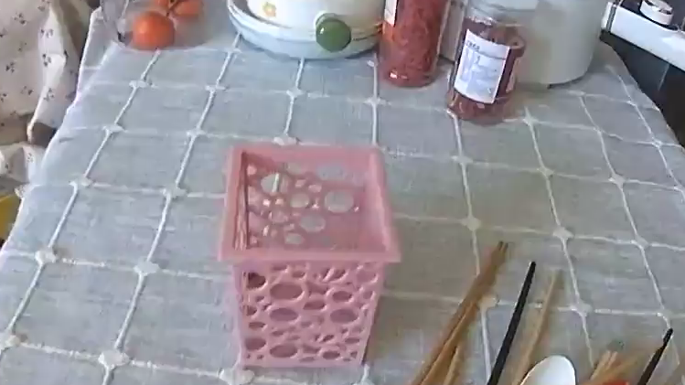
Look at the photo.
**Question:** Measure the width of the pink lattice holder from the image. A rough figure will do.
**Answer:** In reality, the pink lattice holder is 8 cm wide.

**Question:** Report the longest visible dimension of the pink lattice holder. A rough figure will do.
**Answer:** In the real world, the longest dimension of the pink lattice holder is about 12 cm.

